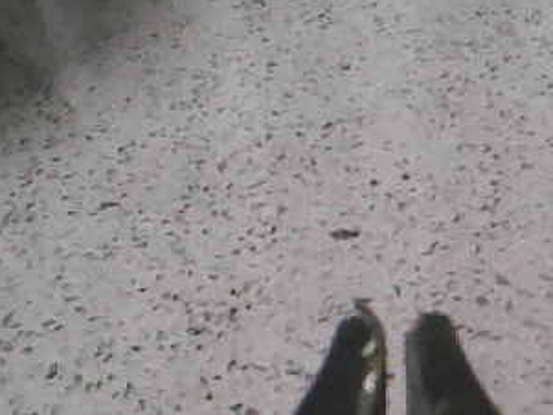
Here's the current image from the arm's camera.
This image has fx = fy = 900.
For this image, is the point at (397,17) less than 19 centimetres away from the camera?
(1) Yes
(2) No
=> (2)
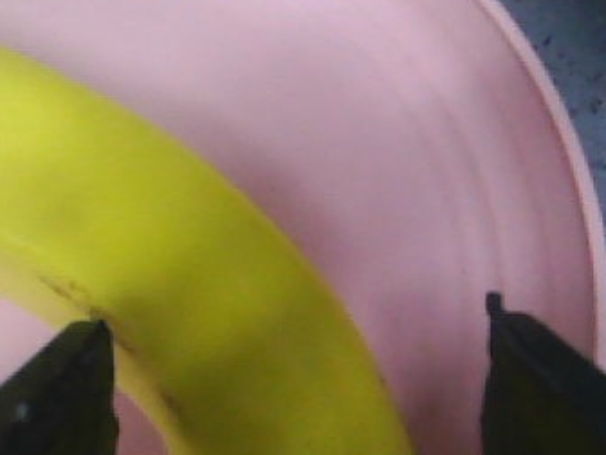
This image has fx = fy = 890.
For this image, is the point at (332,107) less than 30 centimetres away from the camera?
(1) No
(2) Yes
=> (2)
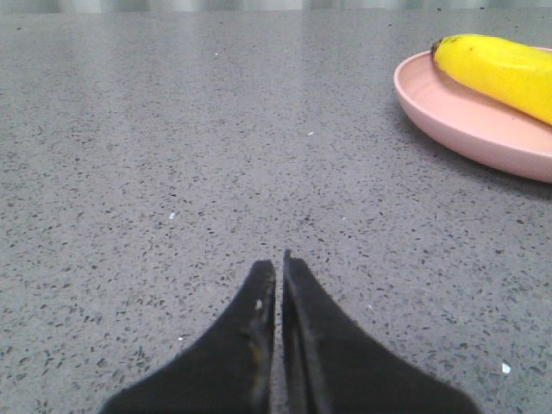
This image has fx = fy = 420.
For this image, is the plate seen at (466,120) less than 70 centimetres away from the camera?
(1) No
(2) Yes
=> (2)
